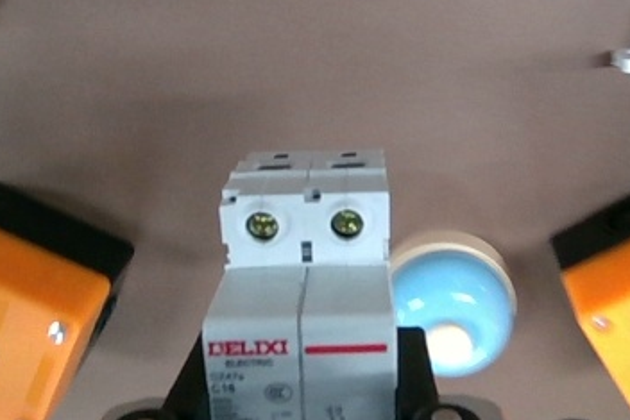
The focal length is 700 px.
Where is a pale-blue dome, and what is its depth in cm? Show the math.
Location: (459, 297)
Edge pixels: (434, 230), (475, 373)
Size in pixels = √((475 - 434)² + (373 - 230)²) = 149 px
Physical size ≈ 6.4 cm
Distance = focal length · physical size / size in pixels = 700 · 6.4 / 149 = 30.1 cm
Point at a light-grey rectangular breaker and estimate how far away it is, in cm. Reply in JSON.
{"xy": [303, 304], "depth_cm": 12.9}
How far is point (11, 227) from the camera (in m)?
0.309
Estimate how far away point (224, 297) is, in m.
0.133
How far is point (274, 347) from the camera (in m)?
0.125
